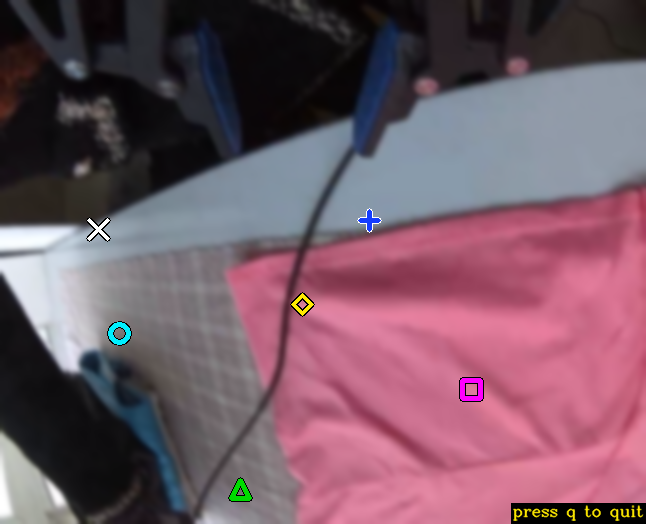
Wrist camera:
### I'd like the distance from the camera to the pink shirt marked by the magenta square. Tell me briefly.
It's roughly 15 centimetres from the lens.

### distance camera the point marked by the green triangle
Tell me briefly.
I'd estimate 29 centimetres.

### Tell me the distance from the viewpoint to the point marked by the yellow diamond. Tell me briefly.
Estimated at 20 centimetres.

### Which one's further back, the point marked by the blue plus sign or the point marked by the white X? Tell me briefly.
The point marked by the white X is more distant.

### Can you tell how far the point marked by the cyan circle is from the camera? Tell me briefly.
Looks like 43 centimetres.

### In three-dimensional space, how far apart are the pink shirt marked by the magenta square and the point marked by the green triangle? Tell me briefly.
roughly 29 centimetres

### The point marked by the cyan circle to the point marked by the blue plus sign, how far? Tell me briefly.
It's about 45 centimetres.

